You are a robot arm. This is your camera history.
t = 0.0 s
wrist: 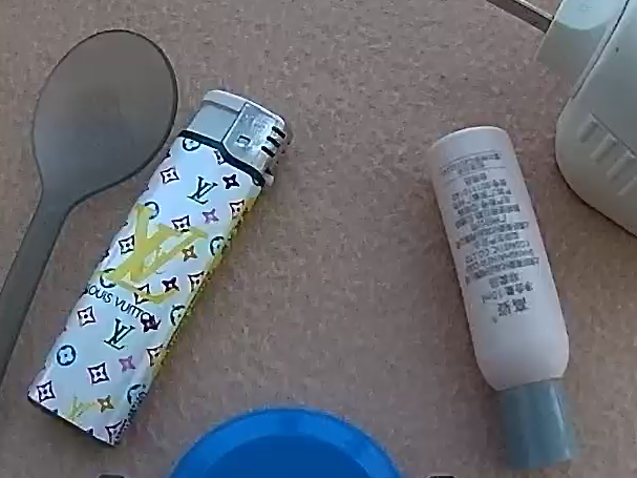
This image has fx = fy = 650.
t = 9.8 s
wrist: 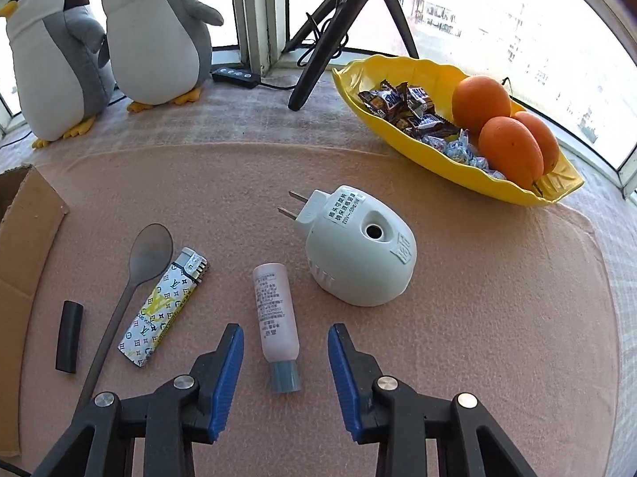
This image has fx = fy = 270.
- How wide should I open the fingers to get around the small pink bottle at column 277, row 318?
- 0.8 inches
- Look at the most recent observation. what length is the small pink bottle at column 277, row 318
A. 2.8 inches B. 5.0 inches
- A.
